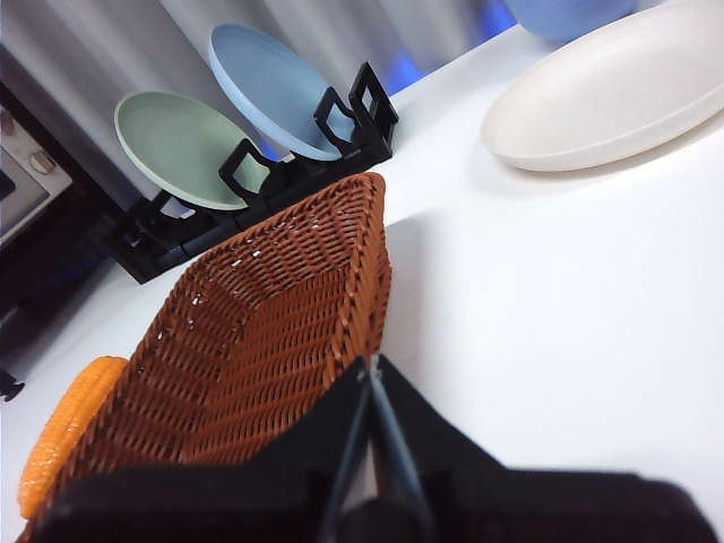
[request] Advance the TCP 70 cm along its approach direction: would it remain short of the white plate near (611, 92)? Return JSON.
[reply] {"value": false}
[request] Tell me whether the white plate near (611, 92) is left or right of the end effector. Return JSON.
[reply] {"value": "right"}
